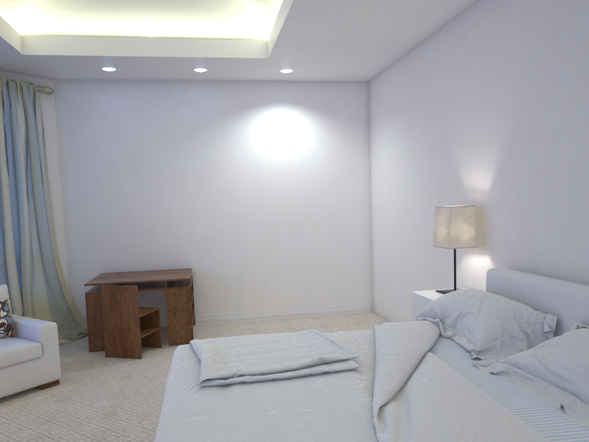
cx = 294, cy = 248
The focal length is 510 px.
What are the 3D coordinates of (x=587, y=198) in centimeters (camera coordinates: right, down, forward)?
(140, -24, 243)

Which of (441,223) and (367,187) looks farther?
(367,187)

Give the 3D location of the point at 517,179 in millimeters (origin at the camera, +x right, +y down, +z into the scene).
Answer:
(1298, -398, 2958)

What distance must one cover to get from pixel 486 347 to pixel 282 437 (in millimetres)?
1237

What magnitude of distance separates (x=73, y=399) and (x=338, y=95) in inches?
151

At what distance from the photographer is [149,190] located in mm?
5162

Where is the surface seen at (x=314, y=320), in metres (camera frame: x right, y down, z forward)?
(0.21, 0.76, 5.34)

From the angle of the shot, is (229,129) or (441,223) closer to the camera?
(441,223)

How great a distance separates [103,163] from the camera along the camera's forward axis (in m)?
5.06

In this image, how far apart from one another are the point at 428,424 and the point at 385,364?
572 mm

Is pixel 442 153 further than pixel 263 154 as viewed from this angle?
No

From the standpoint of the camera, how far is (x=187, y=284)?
15.5ft

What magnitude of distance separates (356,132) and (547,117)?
2939mm

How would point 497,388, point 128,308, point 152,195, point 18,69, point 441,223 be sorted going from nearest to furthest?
1. point 497,388
2. point 441,223
3. point 128,308
4. point 18,69
5. point 152,195

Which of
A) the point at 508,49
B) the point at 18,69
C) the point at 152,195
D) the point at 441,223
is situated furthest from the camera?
the point at 152,195

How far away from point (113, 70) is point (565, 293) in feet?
13.5

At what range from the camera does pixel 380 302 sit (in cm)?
544

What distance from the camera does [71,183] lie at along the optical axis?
503 cm

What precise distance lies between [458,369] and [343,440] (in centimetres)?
86

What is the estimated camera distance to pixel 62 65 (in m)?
4.46

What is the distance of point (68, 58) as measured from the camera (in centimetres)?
424

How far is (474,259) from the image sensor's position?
3486 millimetres

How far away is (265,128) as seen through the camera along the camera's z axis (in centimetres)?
531
